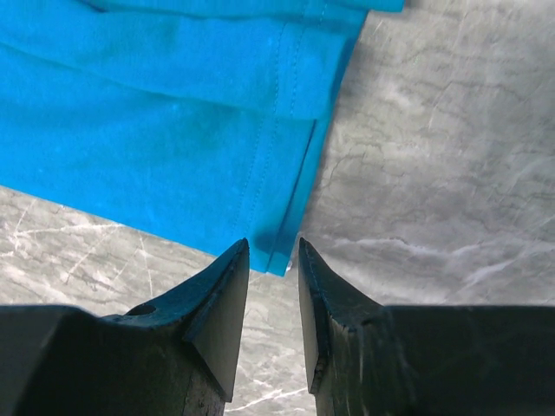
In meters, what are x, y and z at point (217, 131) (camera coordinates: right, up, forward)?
(-0.028, 0.031, 0.143)

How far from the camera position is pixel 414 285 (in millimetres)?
165

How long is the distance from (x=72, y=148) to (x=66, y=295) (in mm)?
123

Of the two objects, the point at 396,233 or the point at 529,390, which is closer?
the point at 529,390

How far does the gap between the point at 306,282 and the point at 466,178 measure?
3.22 inches

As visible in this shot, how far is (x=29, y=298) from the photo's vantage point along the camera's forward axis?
240 millimetres

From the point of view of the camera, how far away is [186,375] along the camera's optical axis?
0.062 meters

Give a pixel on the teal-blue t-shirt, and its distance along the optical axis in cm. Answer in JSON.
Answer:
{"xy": [155, 131], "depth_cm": 14.5}

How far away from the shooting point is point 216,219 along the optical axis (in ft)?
0.542

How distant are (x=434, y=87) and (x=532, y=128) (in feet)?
0.126

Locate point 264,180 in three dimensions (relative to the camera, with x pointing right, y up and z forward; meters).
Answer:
(-0.009, 0.011, 0.150)

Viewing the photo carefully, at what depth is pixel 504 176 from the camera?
131 millimetres

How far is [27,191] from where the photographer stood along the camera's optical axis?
7.12 inches

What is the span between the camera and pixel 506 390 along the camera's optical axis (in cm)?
2.9

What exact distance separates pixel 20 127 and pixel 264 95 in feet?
0.411

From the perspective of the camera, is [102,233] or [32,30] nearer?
[32,30]

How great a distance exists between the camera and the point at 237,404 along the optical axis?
0.252 meters

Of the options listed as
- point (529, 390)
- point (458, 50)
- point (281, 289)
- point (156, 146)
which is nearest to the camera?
point (529, 390)
